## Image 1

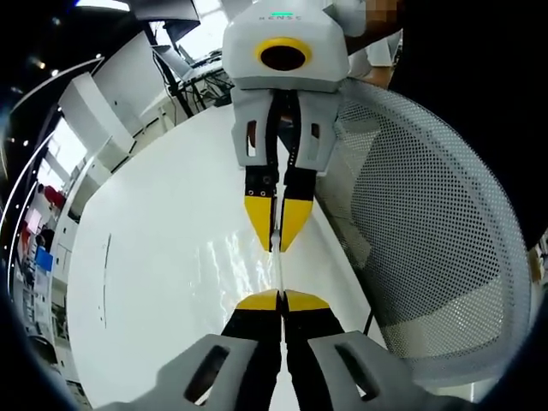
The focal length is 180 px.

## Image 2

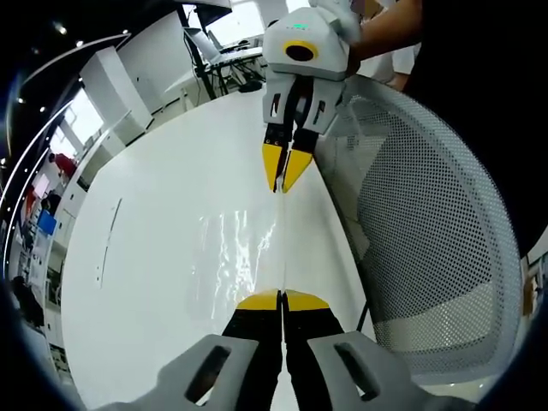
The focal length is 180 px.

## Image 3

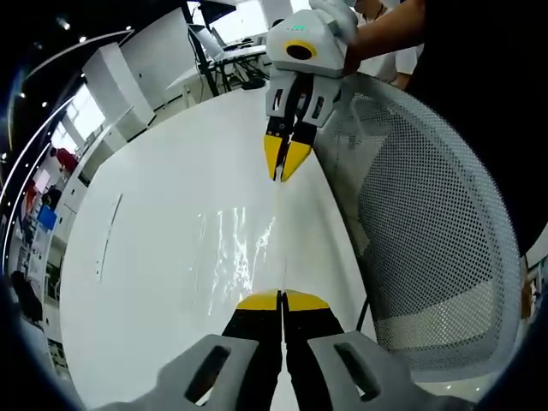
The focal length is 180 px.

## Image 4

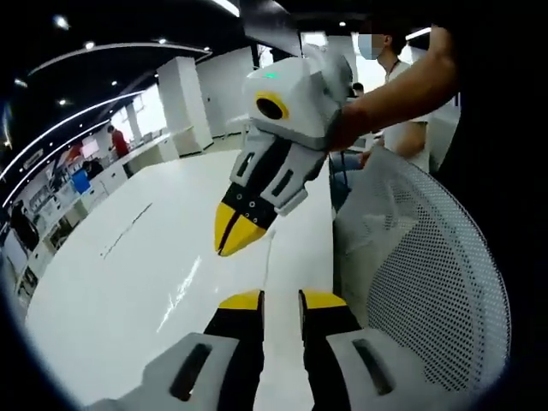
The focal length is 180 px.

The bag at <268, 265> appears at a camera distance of 28.1 centimeters.
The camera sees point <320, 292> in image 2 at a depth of 20.4 centimeters.
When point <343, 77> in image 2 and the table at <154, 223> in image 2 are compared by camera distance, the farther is the table at <154, 223> in image 2.
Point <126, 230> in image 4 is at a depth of 41.9 centimeters.
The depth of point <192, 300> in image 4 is 23.4 centimeters.
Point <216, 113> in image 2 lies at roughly 55.7 centimeters from the camera.
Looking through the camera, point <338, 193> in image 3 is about 29.2 centimeters away.
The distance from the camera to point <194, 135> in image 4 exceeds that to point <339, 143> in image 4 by 328.3 centimeters.
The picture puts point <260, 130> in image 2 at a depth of 41.9 centimeters.
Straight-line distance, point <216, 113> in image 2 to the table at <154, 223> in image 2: 43.7 centimeters.
